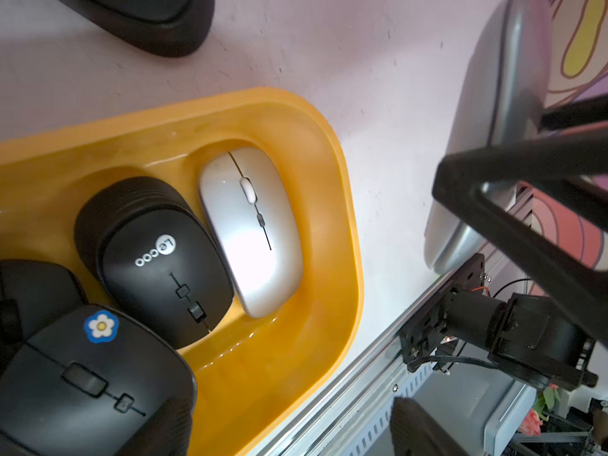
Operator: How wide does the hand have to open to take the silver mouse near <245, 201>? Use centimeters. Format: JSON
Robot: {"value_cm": 5.3}
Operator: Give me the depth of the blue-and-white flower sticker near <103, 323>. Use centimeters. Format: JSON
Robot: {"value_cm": 12.6}
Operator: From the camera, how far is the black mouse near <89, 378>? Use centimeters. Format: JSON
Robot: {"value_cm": 11.9}
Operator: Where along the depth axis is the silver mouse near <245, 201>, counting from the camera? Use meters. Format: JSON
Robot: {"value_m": 0.175}
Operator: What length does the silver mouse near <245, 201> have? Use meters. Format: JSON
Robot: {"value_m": 0.106}
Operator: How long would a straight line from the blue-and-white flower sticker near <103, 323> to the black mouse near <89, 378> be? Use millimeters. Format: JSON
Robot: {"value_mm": 21}
